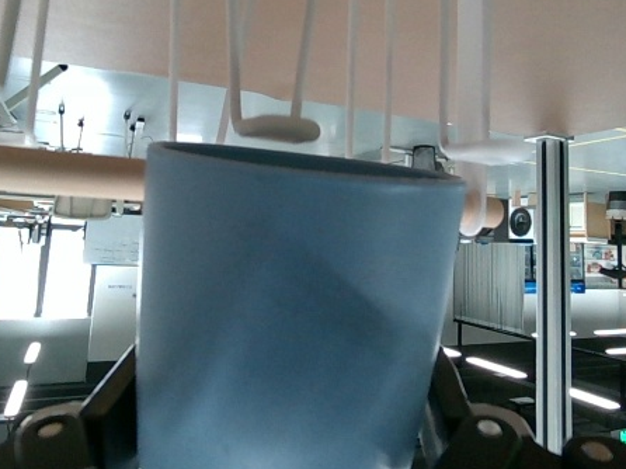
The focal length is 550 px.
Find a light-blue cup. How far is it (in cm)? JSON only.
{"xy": [292, 318], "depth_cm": 9.7}
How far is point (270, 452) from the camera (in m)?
0.101
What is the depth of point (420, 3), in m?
0.404
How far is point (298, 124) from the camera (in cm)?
20.1
